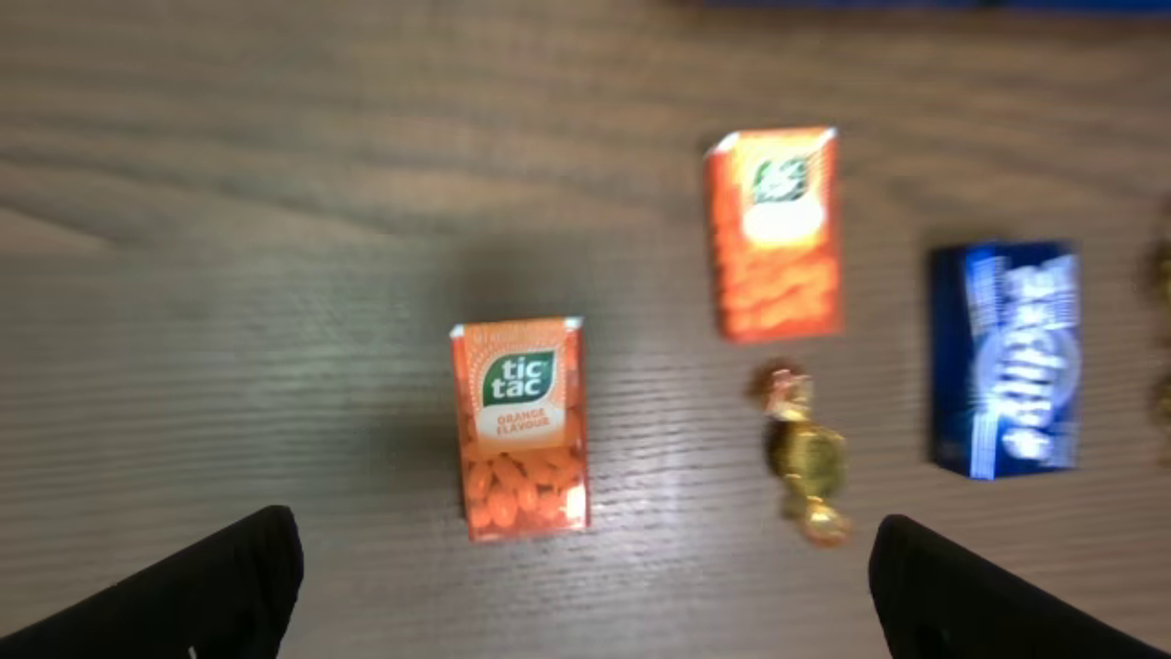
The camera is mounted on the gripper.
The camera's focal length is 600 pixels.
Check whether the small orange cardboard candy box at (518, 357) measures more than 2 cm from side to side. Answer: yes
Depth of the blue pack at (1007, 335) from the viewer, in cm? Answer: The blue pack at (1007, 335) sits about 18.7 cm away.
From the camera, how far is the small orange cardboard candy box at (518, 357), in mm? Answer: 170 mm, roughly.
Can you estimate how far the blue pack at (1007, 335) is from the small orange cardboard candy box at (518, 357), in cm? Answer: Somewhere around 15.5 cm.
